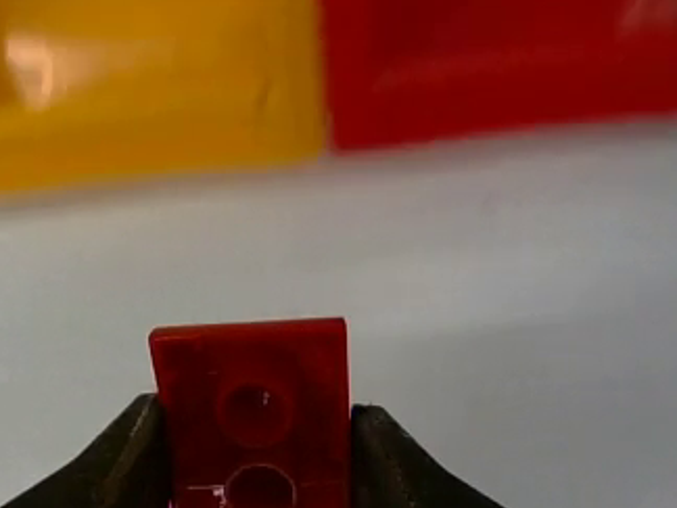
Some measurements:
What depth does the camera see the point at (19, 176) at?
The point at (19, 176) has a depth from the camera of 21.6 cm.

What depth does the camera see the point at (1, 377) at?
The point at (1, 377) has a depth from the camera of 24.7 cm.

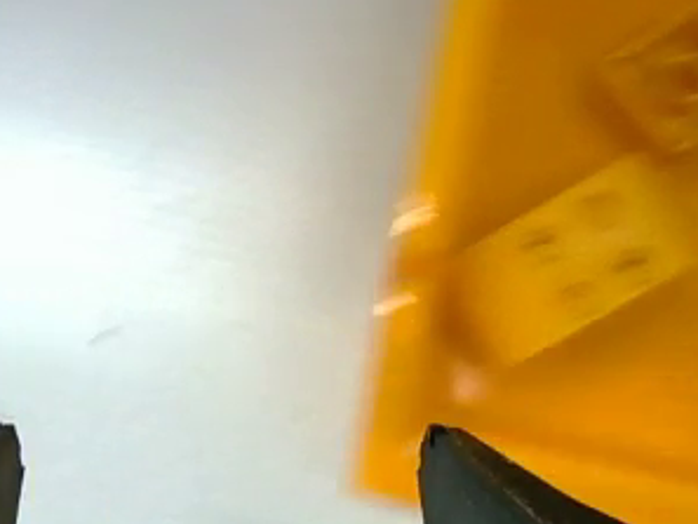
What depth does the camera see the point at (10, 43) at?
The point at (10, 43) has a depth from the camera of 29.6 cm.

What depth does the camera see the point at (694, 62) at?
The point at (694, 62) has a depth from the camera of 27.5 cm.

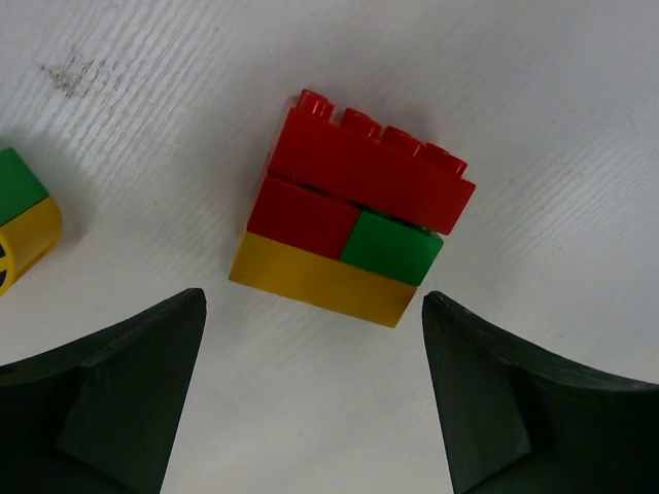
What depth does the camera see the point at (603, 96) at?
The point at (603, 96) has a depth from the camera of 14.9 cm.

What depth does the camera see the point at (314, 479) at?
The point at (314, 479) has a depth from the camera of 23.4 cm.

